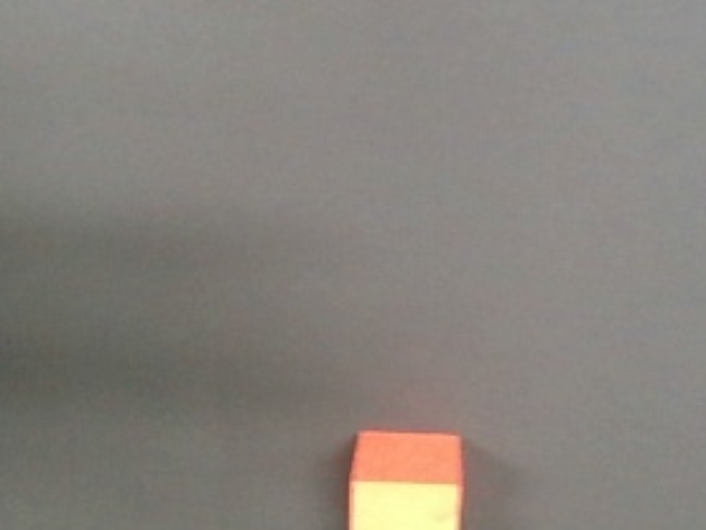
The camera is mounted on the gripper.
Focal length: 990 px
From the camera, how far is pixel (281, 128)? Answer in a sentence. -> The range from the camera to pixel (281, 128) is 56.3 cm.
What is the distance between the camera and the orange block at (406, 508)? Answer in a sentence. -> The orange block at (406, 508) sits 56.1 cm from the camera.
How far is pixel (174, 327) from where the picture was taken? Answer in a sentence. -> From the lens, pixel (174, 327) is about 60.3 cm away.
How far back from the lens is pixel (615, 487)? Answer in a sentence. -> Along the camera's viewing axis, pixel (615, 487) is 61.1 cm out.
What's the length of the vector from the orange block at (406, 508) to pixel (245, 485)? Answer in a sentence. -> The segment joining the orange block at (406, 508) and pixel (245, 485) has a length of 12.0 cm.
